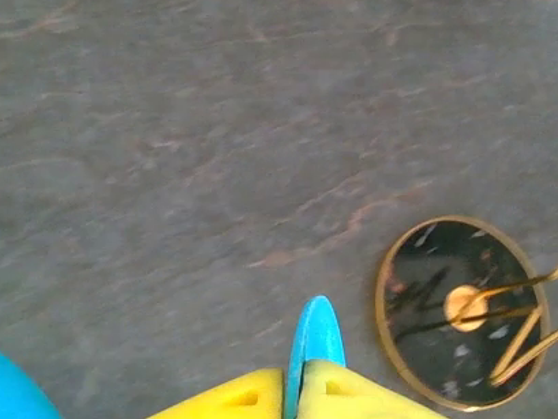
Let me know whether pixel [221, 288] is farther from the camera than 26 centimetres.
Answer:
Yes.
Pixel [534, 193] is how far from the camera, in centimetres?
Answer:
51.7 centimetres.
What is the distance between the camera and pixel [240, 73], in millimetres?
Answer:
475 millimetres.
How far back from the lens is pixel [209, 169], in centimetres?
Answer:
44.0 centimetres.
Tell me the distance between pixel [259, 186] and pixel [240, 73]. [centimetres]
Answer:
10.7 centimetres.
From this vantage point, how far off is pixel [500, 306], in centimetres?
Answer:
44.6 centimetres.
